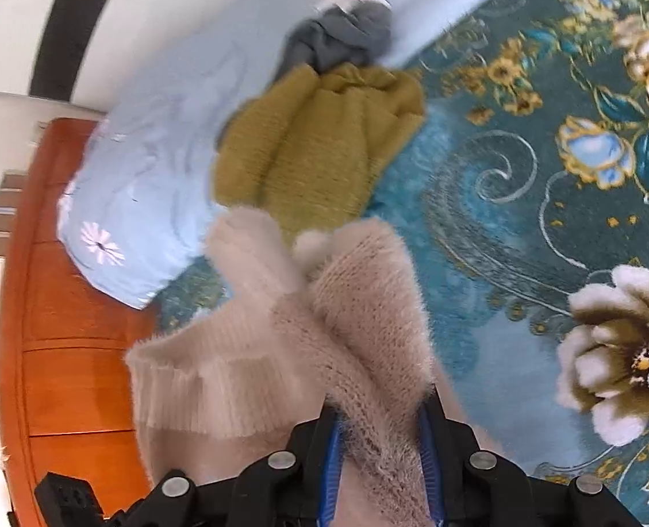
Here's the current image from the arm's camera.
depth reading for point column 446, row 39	16 in.
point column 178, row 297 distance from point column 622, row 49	44 in.
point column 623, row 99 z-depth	9 in.
